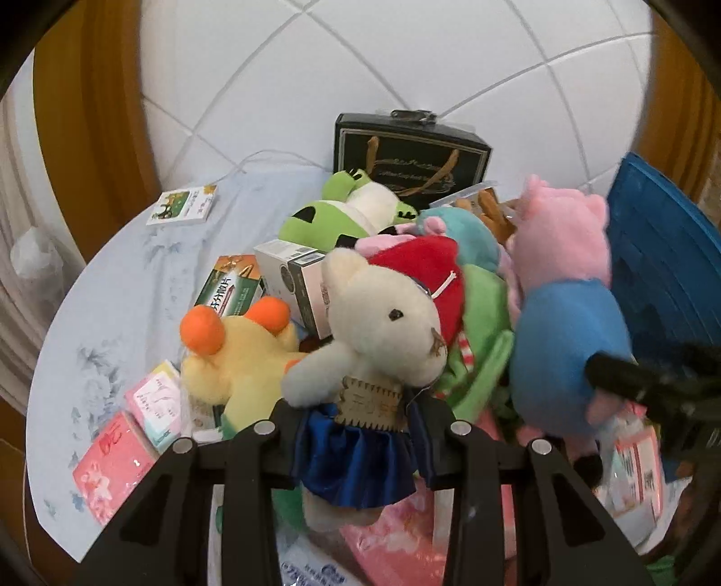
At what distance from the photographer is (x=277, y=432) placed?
0.249 feet

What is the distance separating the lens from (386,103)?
49.5 cm

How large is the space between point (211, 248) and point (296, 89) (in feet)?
1.31

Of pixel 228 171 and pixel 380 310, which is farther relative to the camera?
pixel 228 171

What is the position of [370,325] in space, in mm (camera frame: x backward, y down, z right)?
(-95, 7, 3)

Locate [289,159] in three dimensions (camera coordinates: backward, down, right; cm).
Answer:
(-59.3, -35.2, -17.0)

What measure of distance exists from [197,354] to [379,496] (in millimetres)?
143

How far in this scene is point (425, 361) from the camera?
0.300ft

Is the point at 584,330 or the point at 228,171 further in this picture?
the point at 228,171

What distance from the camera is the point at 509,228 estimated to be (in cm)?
34.7

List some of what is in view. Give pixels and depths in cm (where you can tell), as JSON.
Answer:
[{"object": "blue satin skirt", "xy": [356, 464], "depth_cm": 8.4}, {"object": "table", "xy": [113, 289]}, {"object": "small cream teddy bear", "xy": [383, 329], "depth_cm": 9.3}]

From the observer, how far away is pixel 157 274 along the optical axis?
0.35 m

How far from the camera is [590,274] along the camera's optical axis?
0.402ft

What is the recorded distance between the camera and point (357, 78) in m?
0.45

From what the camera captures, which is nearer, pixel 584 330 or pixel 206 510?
pixel 206 510

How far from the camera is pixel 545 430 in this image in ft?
0.44

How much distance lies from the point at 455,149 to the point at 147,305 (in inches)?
21.11

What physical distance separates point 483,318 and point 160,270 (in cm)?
44.6
